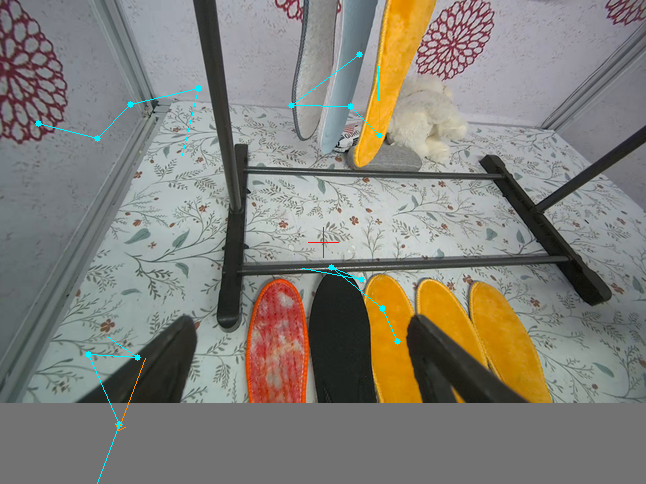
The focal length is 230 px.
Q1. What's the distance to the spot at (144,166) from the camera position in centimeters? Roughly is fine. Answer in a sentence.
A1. The spot at (144,166) appears at a camera distance of 42 cm.

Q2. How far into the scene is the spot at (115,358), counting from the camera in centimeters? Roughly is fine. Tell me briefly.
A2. The spot at (115,358) sits 25 cm from the camera.

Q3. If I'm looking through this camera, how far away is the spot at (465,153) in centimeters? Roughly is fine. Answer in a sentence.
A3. From the look of it, the spot at (465,153) is 59 cm from the camera.

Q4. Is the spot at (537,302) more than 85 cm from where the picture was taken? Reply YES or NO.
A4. NO.

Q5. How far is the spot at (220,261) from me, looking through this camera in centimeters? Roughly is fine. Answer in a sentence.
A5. The image puts the spot at (220,261) at a depth of 33 cm.

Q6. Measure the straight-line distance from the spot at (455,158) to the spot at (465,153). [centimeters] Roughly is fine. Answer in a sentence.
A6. From the spot at (455,158) to the spot at (465,153) it is 5 cm.

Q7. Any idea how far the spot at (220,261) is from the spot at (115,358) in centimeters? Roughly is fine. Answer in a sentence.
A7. The distance of the spot at (220,261) from the spot at (115,358) is about 14 cm.

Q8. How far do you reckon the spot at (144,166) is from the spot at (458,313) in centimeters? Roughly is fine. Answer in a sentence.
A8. The vector from the spot at (144,166) to the spot at (458,313) has a length of 56 cm.

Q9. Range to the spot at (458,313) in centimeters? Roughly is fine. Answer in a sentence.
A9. Seen from the camera, the spot at (458,313) lies at a depth of 31 cm.

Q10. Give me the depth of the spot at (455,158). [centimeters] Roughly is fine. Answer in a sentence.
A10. The camera is separated from the spot at (455,158) by 57 cm.

